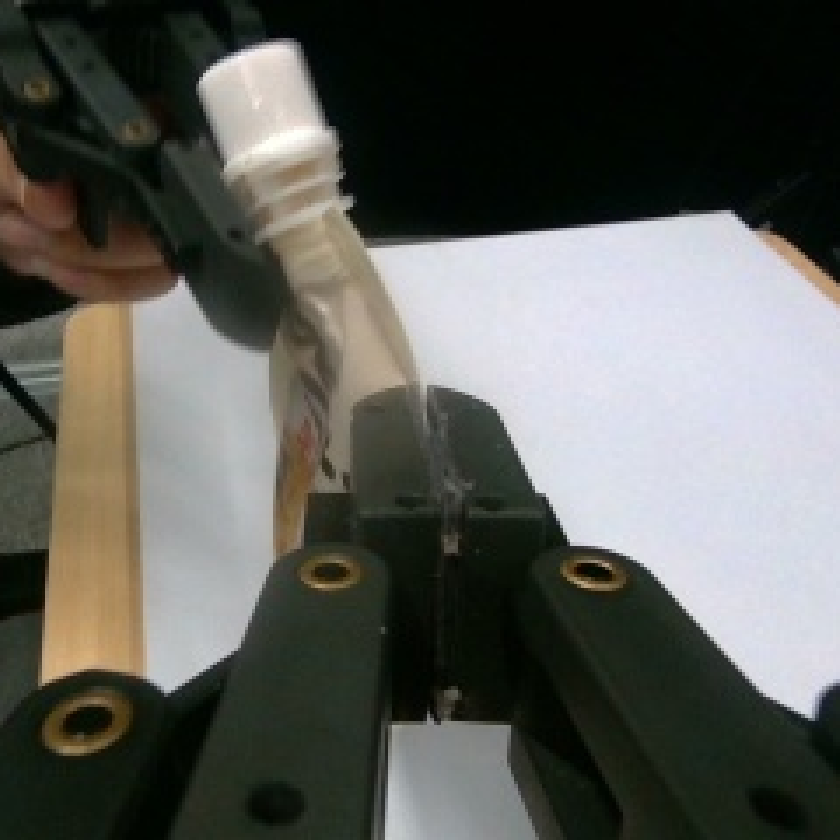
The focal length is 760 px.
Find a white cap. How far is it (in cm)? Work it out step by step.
Location: (257, 96)
Edge pixels: (214, 124), (312, 89)
Size in the image = sqrt((312 - 214)^2 + (124 - 89)^2) = 104 px
Actual size ≈ 2.2 cm
Depth = focal length * actual size / size in the image = 760 * 2.2 / 104 = 16.1 cm
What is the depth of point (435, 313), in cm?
53.8
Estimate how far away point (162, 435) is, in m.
0.45
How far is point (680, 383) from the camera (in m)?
0.49
